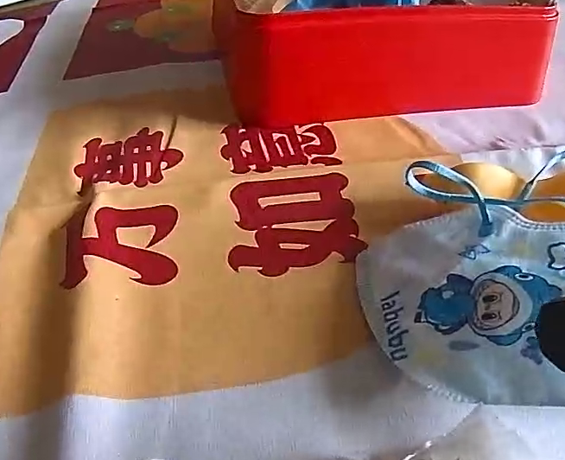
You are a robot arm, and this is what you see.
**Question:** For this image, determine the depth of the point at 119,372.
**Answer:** 213 millimetres.

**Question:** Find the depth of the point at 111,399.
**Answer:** 204 millimetres.

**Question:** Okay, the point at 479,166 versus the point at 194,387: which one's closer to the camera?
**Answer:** The point at 194,387.

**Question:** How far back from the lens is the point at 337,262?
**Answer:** 253 millimetres.

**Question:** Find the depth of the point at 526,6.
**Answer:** 318 millimetres.

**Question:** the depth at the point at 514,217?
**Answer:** 232 millimetres.

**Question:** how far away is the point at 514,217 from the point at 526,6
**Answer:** 152 millimetres.

